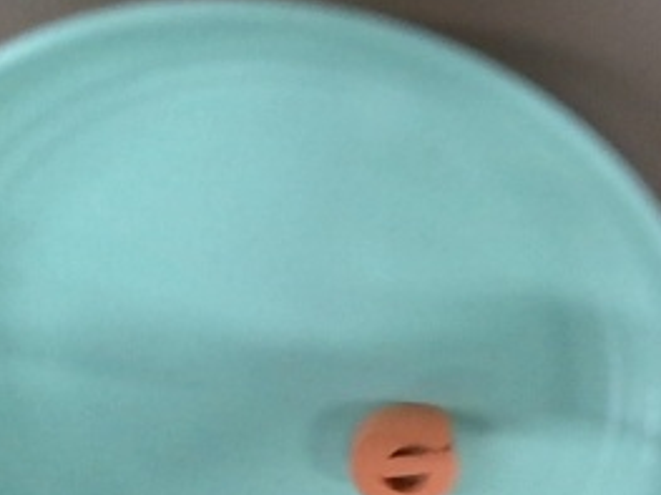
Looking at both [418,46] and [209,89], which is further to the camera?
[209,89]

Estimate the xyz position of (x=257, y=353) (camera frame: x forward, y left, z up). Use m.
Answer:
(0.226, 0.016, -0.024)

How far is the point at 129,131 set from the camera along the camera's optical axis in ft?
0.677

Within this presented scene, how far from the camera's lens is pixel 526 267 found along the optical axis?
20.8 cm

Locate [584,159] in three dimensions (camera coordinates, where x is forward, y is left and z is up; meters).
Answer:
(0.184, -0.049, 0.017)

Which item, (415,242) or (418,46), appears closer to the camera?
(418,46)

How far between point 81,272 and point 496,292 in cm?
9.1

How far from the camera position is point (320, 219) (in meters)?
0.210

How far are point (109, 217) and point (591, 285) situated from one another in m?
0.104

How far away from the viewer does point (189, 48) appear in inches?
7.58

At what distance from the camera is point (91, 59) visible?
19.3 cm

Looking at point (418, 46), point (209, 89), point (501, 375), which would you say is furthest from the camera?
point (501, 375)

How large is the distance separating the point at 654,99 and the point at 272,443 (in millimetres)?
119

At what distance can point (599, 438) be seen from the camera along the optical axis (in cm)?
22.0

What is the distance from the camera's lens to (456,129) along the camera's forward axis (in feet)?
0.641

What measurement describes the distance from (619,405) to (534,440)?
0.89 inches

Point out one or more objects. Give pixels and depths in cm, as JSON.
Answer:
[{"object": "green plate", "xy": [36, 297], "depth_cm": 22.6}]

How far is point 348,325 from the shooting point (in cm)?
22.0
